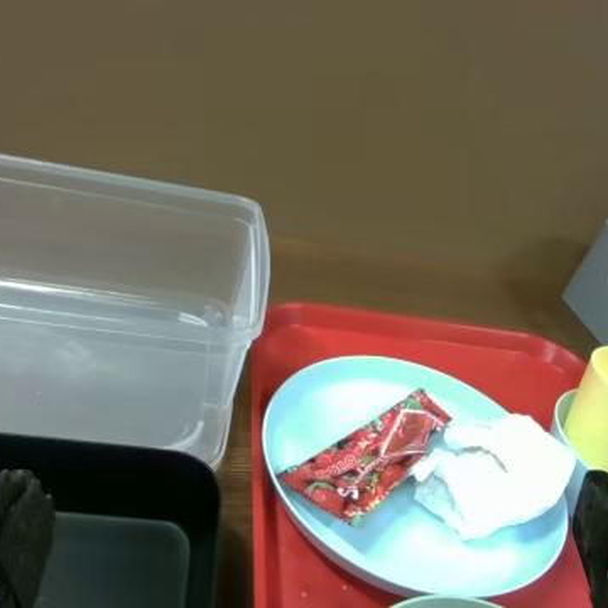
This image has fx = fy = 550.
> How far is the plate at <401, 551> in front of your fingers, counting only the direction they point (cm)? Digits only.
13.2
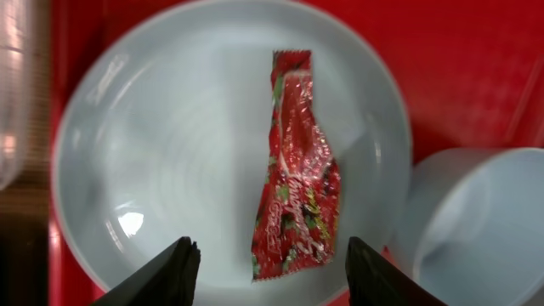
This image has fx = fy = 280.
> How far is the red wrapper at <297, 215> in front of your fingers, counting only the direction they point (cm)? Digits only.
5.3
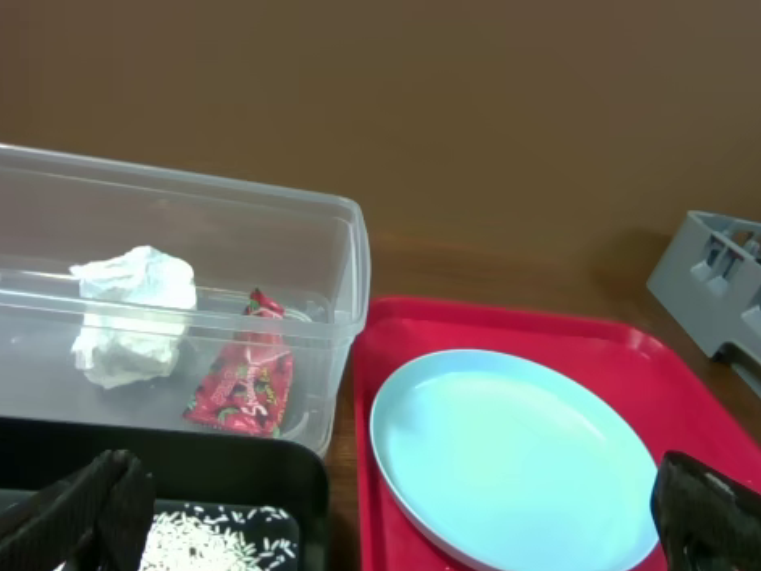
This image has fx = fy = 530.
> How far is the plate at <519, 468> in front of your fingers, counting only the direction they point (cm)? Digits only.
18.3
